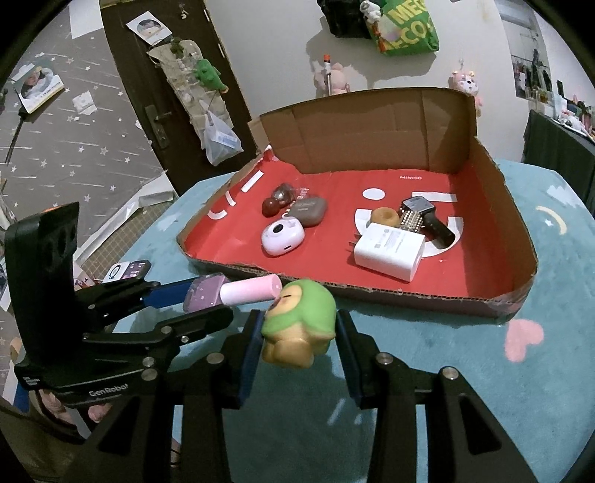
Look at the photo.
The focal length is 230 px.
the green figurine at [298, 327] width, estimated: 3 cm
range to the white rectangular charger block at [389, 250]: 19 cm
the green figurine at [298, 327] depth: 10 cm
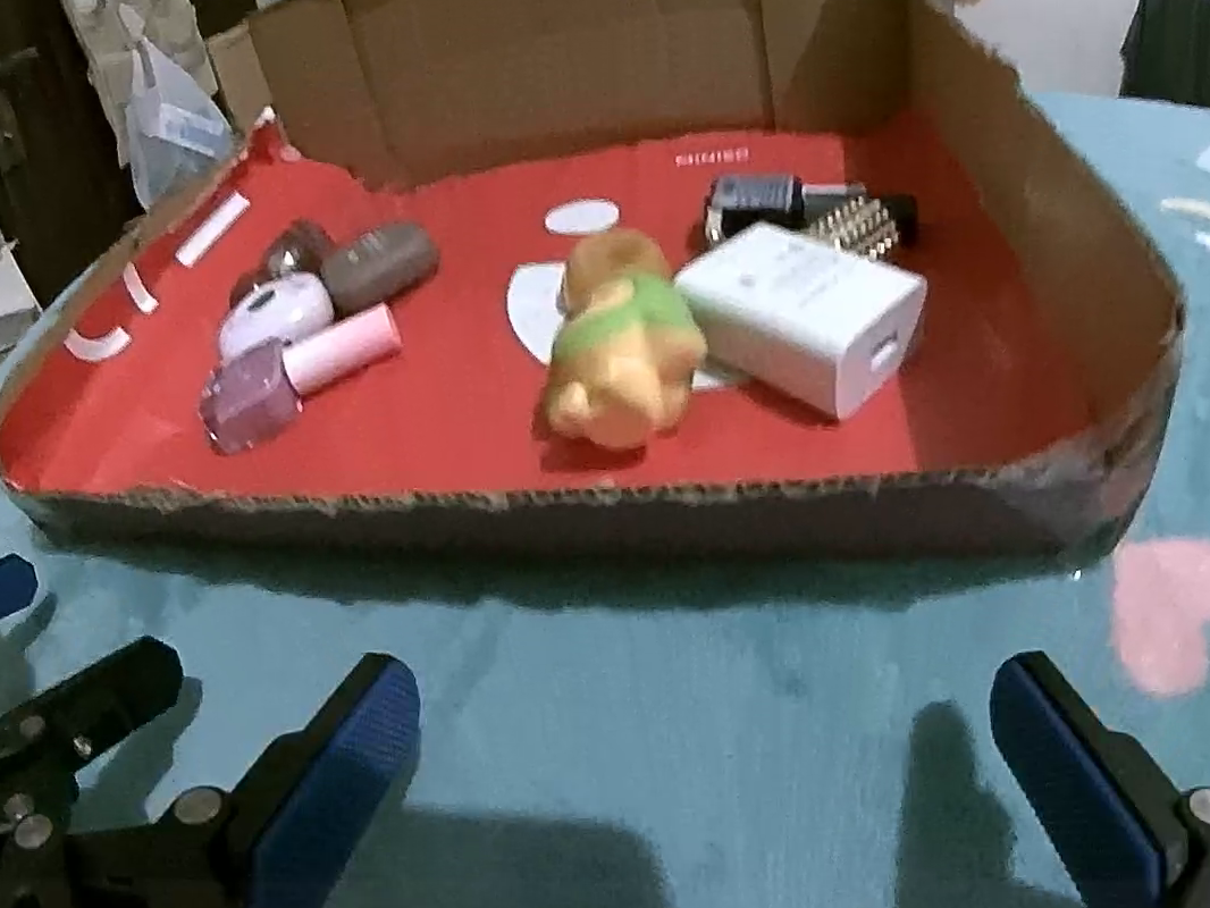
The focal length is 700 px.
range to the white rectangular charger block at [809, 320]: 17 cm
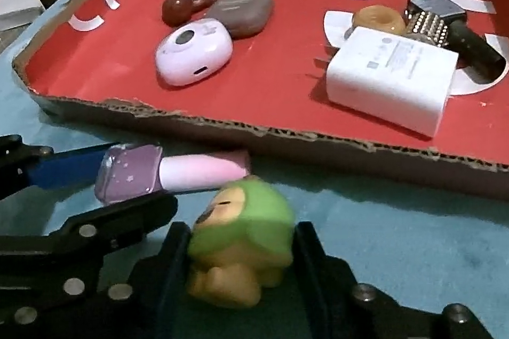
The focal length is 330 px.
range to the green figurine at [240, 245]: 10 cm
